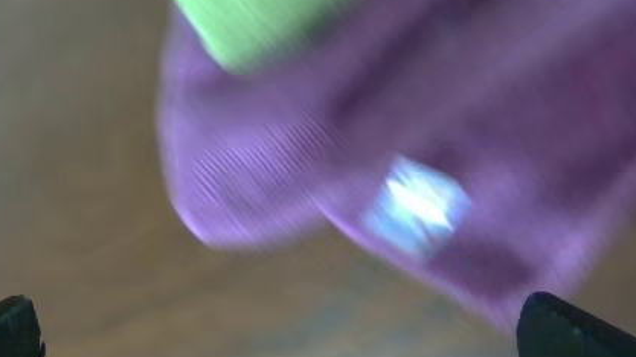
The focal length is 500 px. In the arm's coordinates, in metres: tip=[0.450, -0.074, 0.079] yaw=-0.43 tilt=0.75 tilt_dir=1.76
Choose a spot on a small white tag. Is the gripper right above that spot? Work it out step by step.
Small white tag: pixel (420, 208)
Going straight down, the gripper lands at: (394, 288)
Error right in the image ≈ 0.012 m
Error up in the image ≈ 0.027 m
Image right, in the arm's axes = (cos(yaw), sin(yaw)) = (cos(-0.43), sin(-0.43)) = (0.909, -0.417)
Image up, in the arm's axes = (-sin(yaw), cos(yaw)) = (0.417, 0.909)
Move = error right × image right + error up × image up = 0.012 × (0.909, -0.417) + 0.027 × (0.417, 0.909) = (0.022, 0.020) m
Target = tip + move = (0.450, -0.074) + (0.022, 0.020) = (0.472, -0.054) m
Length of the move = √(0.022² + 0.020²) = 0.030 m
Lined up (within 0.02 m)? 0.030 ≥ 0.02, so no
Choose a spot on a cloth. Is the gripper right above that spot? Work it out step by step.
Cloth: pixel (536, 64)
Going straight down, the gripper lands at: (394, 288)
Error right in the image ≈ 0.049 m
Error up in the image ≈ 0.069 m
Image right, in the arm's axes = (cos(yaw), sin(yaw)) = (cos(-0.43), sin(-0.43)) = (0.909, -0.417)
Image up, in the arm's axes = (-sin(yaw), cos(yaw)) = (0.417, 0.909)
Move = error right × image right + error up × image up = 0.049 × (0.909, -0.417) + 0.069 × (0.417, 0.909) = (0.073, 0.042) m
Target = tip + move = (0.450, -0.074) + (0.073, 0.042) = (0.523, -0.032) m
Length of the move = √(0.073² + 0.042²) = 0.084 m
Lined up (within 0.02 m)? 0.084 ≥ 0.02, so no
